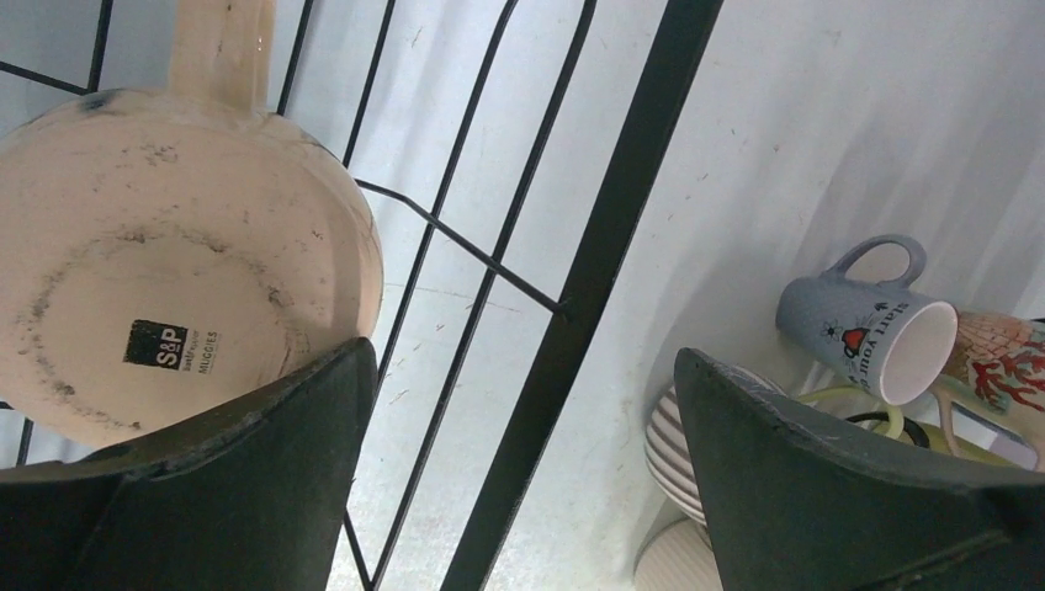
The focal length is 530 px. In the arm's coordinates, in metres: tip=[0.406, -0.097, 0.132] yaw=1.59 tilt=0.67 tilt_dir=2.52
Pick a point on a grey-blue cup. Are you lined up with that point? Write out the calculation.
Grey-blue cup: pixel (876, 329)
Spot straight below the gripper: (413, 254)
Offset right in the picture ≈ 0.250 m
Offset up in the picture ≈ -0.057 m
Picture right, in the arm's axes = (cos(yaw), sin(yaw)) = (cos(1.59), sin(1.59)) = (-0.019, 1.000)
Picture up, in the arm's axes = (-sin(yaw), cos(yaw)) = (-1.000, -0.019)
Move = offset right × picture right + offset up × picture up = 0.250 × (-0.019, 1.000) + (-0.057) × (-1.000, -0.019) = (0.052, 0.251) m
Goal = tip + move = (0.406, -0.097) + (0.052, 0.251) = (0.458, 0.154) m
Length of the move = √(0.052² + 0.251²) = 0.256 m
Lined up (within 0.02 m)? 0.256 ≥ 0.02, so no
